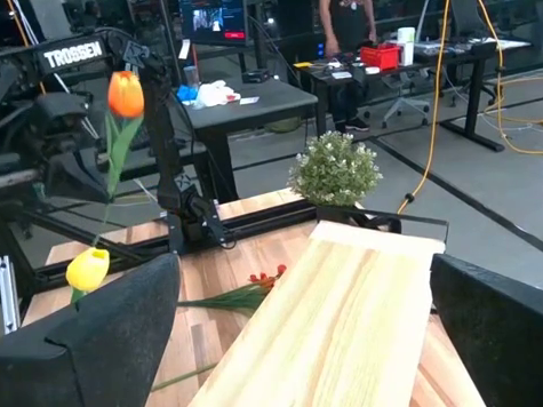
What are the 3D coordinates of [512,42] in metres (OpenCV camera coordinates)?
(1.696, -1.129, 2.544)

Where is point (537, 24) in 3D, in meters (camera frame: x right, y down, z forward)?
(3.227, -2.168, 4.377)

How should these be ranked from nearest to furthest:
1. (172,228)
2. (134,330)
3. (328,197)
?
(134,330), (328,197), (172,228)

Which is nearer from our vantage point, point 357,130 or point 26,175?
point 26,175

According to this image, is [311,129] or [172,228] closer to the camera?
[172,228]

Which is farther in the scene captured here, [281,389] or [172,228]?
[172,228]

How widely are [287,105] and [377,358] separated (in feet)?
3.282

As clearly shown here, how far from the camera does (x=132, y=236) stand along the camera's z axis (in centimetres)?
91.1

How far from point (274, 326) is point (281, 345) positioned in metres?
0.030

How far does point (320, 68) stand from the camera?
8.216ft

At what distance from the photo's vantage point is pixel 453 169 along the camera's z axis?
2.717 meters

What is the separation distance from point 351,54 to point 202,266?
2.376 meters

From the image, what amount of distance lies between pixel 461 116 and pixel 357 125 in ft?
3.295

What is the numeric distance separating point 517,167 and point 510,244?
95.1 cm

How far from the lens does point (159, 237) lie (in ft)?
2.835

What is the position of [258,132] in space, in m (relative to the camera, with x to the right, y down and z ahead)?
(-0.125, -0.717, 3.712)

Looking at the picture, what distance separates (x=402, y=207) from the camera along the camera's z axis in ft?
7.751

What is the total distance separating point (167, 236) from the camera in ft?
2.850

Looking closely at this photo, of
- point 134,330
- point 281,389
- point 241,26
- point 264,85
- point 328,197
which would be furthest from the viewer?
point 264,85

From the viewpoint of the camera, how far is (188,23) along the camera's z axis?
1.428 meters

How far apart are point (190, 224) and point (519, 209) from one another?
85.29 inches

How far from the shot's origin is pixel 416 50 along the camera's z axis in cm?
251.8

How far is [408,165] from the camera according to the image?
284.7 cm
